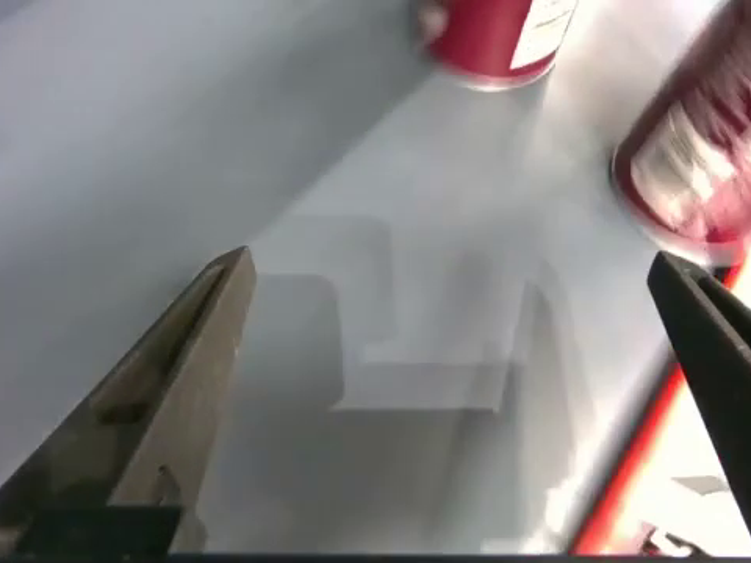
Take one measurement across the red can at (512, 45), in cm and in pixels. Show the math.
True span: about 5.6 cm
Edges: (429, 45), (560, 45)
Span in the image = 560 - 429 = 131 px
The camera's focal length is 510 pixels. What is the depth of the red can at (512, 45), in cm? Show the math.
Distance = focal length * true span / span in the image = 510 * 5.6 / 131 = 21.8 cm
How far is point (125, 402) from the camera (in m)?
0.082
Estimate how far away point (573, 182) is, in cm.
20.7
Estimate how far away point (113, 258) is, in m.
0.183
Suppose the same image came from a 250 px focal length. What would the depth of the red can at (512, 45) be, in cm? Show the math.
Distance = focal length * true span / span in the image = 250 * 5.6 / 131 = 10.7 cm
